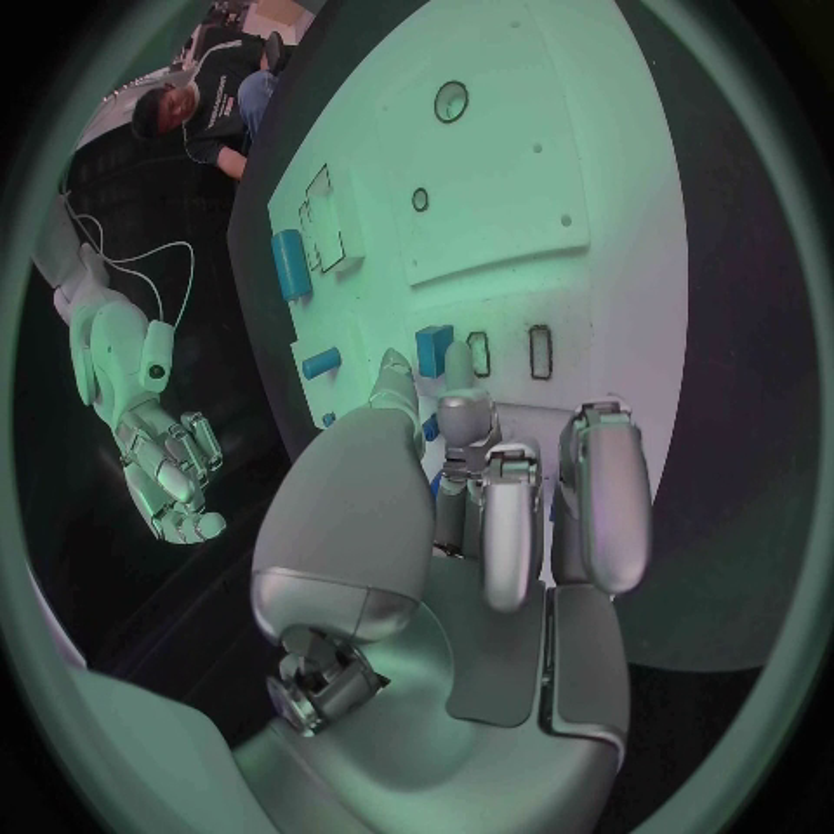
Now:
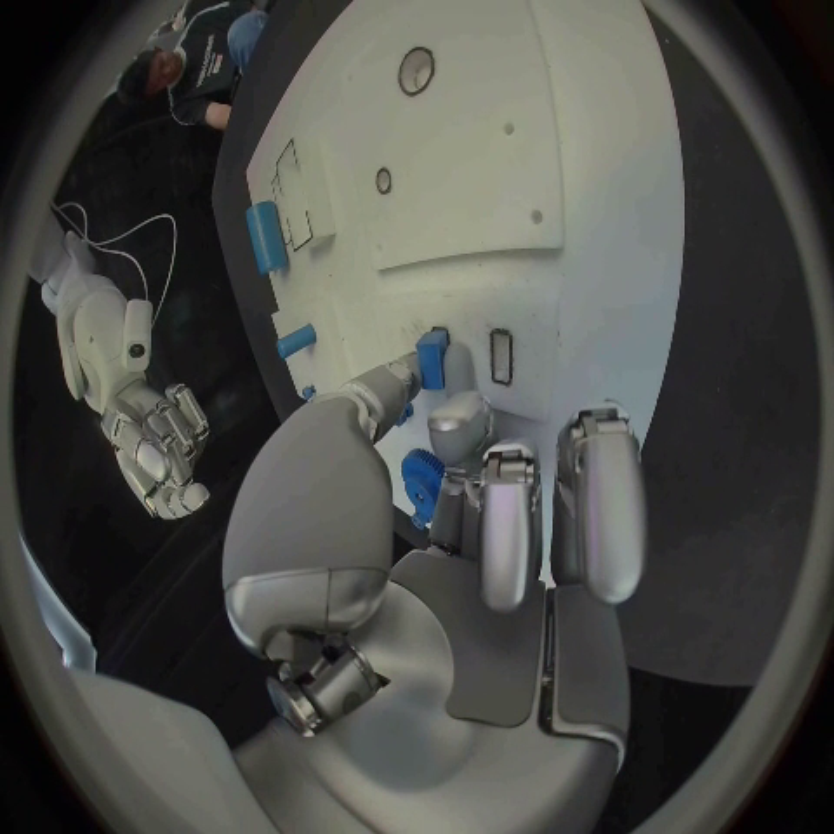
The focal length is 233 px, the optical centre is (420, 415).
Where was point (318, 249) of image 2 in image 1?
[345, 273]
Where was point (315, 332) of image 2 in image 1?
[340, 355]
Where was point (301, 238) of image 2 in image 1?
[331, 260]
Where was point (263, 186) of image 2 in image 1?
[288, 216]
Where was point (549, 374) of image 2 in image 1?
[586, 363]
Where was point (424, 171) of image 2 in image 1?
[460, 188]
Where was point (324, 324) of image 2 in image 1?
[349, 346]
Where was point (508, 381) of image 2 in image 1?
[547, 375]
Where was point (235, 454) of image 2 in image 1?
[242, 496]
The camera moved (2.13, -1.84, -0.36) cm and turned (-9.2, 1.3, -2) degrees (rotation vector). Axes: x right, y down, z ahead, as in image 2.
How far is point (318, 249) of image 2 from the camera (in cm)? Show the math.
In image 1: (345, 273)
Lens distortion: too large to triangulate
Depth by eye ≈ 17.3 cm
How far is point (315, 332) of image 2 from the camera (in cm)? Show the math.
In image 1: (340, 355)
Lens distortion: too large to triangulate
Depth by eye ≈ 20.7 cm
